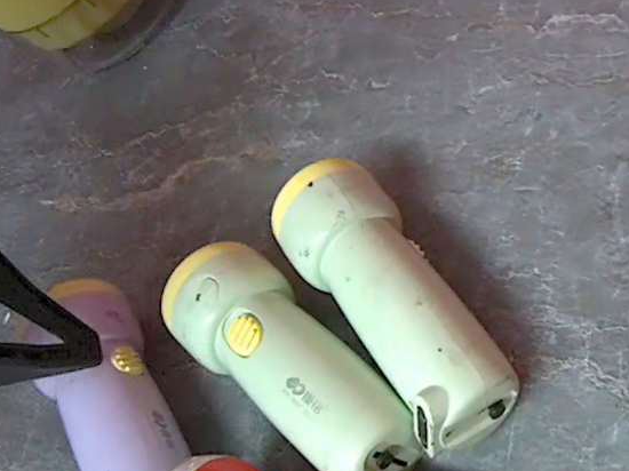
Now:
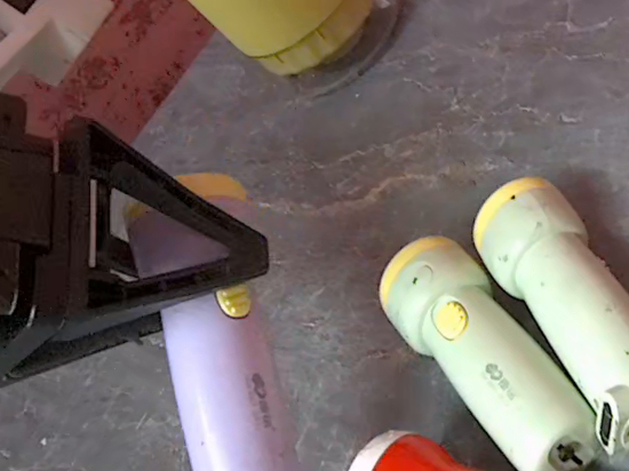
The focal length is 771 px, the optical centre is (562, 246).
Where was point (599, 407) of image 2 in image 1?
[414, 409]
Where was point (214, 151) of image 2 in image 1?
out of view
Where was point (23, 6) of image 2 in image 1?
moved
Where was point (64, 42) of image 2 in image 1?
moved
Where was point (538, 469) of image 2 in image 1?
out of view
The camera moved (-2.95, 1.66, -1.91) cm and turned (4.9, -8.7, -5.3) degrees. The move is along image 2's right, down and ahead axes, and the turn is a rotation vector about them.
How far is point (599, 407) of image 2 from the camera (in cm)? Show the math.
Same point in image 1: (414, 409)
Lens distortion: small, but non-square pixels can throw off triangulation
Estimated depth ≈ 27.8 cm
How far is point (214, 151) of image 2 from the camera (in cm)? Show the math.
Same point in image 1: out of view, so can't triangulate
Estimated depth ≈ 56.4 cm
